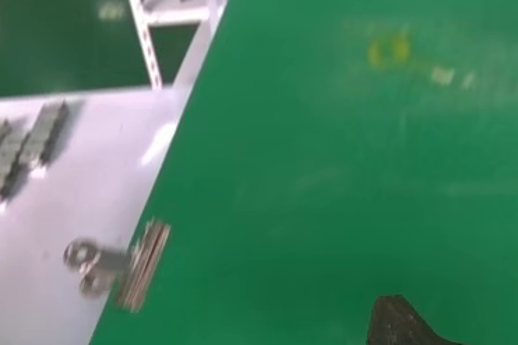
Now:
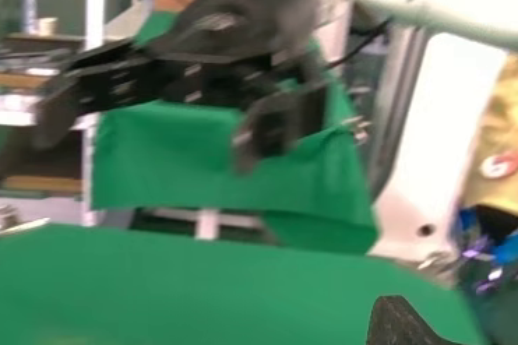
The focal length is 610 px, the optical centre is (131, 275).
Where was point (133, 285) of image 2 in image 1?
out of view
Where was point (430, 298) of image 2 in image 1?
out of view
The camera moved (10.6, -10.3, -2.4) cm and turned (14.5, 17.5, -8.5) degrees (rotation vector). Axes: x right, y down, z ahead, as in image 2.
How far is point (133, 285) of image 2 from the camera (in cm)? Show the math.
In image 1: out of view, so can't triangulate
Depth by eye ~ 61.5 cm
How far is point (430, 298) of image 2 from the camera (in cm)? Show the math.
In image 1: out of view, so can't triangulate
Depth by eye ~ 63.3 cm
